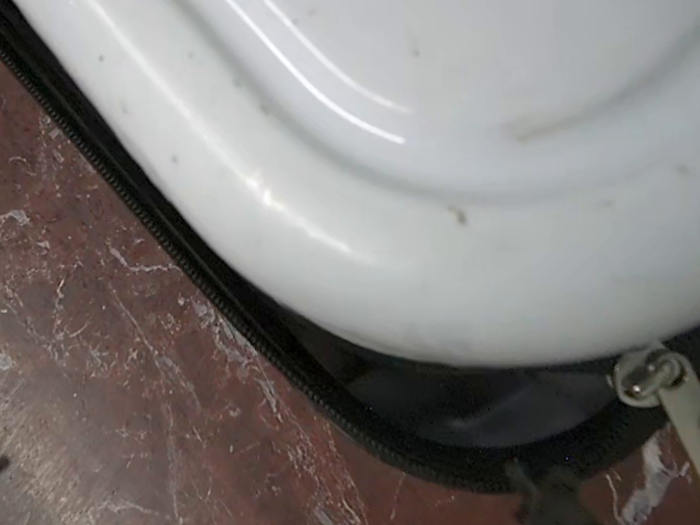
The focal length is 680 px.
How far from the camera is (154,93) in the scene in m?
0.095

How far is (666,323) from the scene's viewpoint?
10.0cm

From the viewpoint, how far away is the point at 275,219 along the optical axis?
0.094 metres

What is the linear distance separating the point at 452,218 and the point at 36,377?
10.78 inches

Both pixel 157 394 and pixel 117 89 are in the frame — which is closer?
pixel 117 89

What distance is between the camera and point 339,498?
304 millimetres

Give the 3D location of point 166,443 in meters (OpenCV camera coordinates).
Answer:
(-0.083, 0.073, 0.306)

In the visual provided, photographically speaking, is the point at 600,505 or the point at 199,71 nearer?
the point at 199,71

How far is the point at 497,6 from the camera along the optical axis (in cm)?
9.2

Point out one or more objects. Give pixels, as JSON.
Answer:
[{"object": "zippers", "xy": [114, 170]}]

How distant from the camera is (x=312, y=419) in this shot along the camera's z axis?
307 mm

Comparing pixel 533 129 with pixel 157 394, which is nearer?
pixel 533 129

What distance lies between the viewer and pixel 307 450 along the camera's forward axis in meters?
0.306

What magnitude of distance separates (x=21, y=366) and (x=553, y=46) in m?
0.291

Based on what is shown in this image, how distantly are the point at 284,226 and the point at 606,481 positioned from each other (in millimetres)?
250

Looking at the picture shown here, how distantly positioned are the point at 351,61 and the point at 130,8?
0.034 metres

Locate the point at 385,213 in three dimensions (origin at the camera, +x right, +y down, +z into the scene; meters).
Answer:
(0.004, -0.007, 0.093)

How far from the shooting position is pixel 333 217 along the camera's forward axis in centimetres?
9.3
